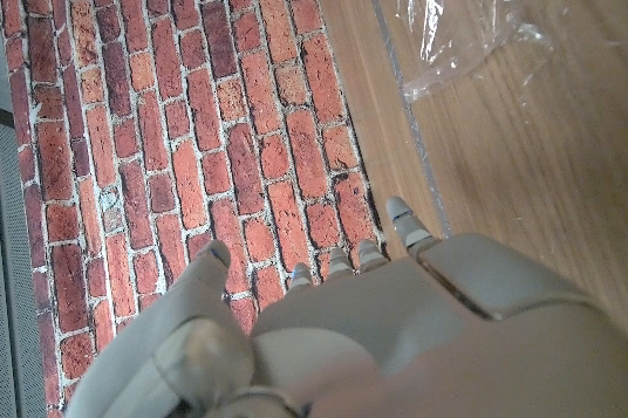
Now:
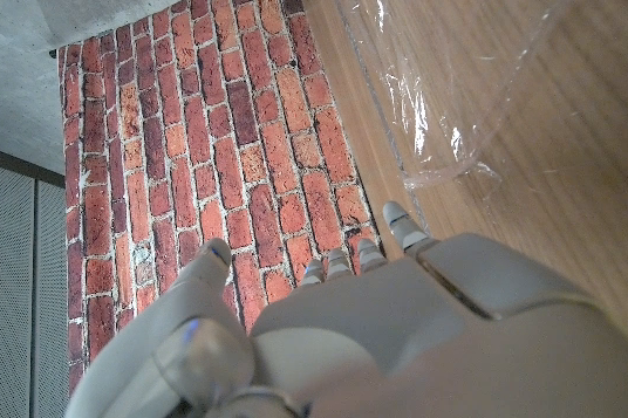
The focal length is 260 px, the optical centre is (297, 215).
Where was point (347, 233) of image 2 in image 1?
[334, 179]
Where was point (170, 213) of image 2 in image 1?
[138, 155]
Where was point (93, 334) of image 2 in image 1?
[60, 283]
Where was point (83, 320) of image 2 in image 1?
[48, 268]
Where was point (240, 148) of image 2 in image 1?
[217, 81]
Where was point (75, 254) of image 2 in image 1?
[32, 199]
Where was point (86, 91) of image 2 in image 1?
[27, 5]
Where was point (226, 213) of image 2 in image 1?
[201, 156]
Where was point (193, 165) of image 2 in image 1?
[163, 100]
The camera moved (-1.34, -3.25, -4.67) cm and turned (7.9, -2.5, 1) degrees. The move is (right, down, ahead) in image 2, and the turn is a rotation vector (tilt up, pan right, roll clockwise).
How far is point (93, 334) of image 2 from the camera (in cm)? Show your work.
Match in image 1: (60, 283)
Lens distortion: small, but non-square pixels can throw off triangulation
Depth ≈ 64.5 cm
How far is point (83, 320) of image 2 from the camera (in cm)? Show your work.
Match in image 1: (48, 268)
Lens distortion: small, but non-square pixels can throw off triangulation
Depth ≈ 65.0 cm
